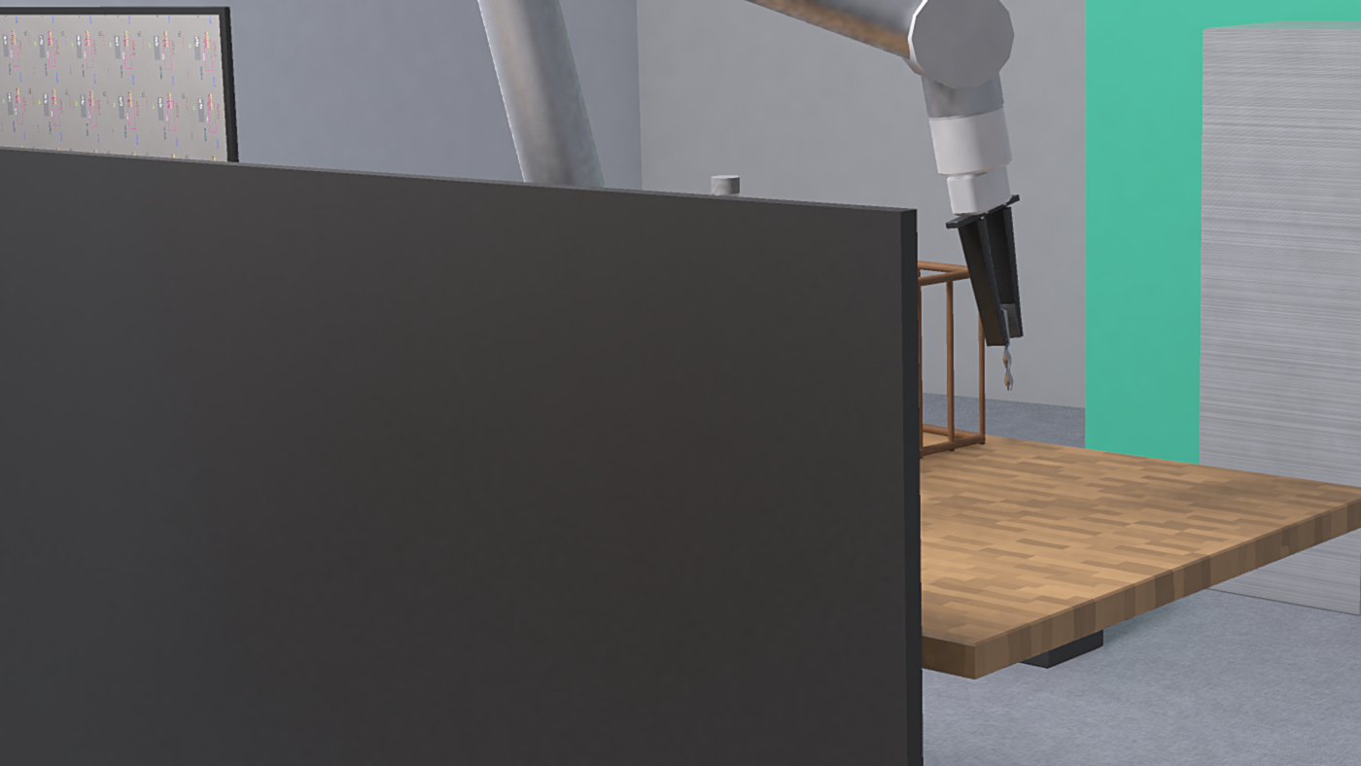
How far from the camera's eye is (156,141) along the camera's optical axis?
2.806 meters

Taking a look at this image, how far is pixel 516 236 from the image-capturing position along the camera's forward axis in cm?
214.7

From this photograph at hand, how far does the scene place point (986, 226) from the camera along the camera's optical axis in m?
2.356

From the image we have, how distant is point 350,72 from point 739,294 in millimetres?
4040

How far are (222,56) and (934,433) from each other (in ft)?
2.859

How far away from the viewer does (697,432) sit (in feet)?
6.689

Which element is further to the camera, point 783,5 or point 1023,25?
point 1023,25

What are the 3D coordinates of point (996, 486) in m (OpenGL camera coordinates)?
(0.317, -0.104, -2.560)

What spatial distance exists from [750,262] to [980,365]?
823mm

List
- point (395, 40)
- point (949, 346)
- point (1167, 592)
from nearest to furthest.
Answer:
point (1167, 592), point (949, 346), point (395, 40)

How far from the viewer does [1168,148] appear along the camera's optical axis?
474.5 centimetres

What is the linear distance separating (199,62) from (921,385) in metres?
0.845

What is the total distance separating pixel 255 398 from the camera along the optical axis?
242.4cm

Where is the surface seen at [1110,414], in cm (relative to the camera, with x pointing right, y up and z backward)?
(82.8, -6.1, -492.0)

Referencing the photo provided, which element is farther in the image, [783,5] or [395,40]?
[395,40]

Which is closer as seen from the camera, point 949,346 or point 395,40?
point 949,346

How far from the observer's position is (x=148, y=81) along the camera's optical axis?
2798 mm

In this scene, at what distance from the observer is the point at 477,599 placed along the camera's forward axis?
2.250m

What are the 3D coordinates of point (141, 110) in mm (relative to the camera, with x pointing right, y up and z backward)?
(-593, 300, -2813)

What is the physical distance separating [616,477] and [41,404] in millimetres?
838

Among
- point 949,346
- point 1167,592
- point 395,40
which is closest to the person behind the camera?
point 1167,592

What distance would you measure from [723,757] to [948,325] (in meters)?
0.774

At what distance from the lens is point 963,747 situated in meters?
3.696
